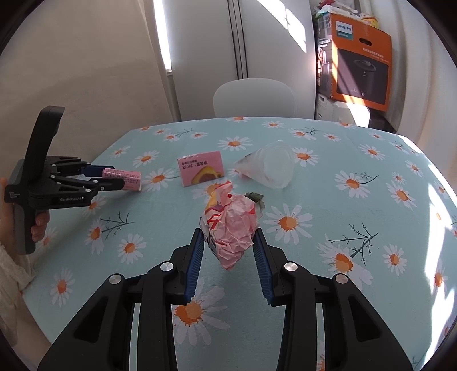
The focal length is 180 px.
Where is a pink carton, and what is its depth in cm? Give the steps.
Pixel: (199, 168)
Opposite edges: (180, 172), (222, 163)
Apparent span = √((222 − 180)² + (172 − 163)²) = 43 px
True span ≈ 6.0 cm
Depth = focal length × true span / apparent span = 180 × 6.0 / 43 = 25.1 cm
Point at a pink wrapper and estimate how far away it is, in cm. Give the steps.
Pixel: (230, 221)
Opposite edges: (209, 245), (249, 199)
Apparent span = √((249 − 209)² + (245 − 199)²) = 61 px
True span ≈ 3.8 cm
Depth = focal length × true span / apparent span = 180 × 3.8 / 61 = 11.2 cm
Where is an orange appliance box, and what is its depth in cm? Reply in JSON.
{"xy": [342, 75], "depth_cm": 61.8}
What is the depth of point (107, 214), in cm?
22.4
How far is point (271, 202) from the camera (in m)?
0.206
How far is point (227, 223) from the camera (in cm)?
10.5
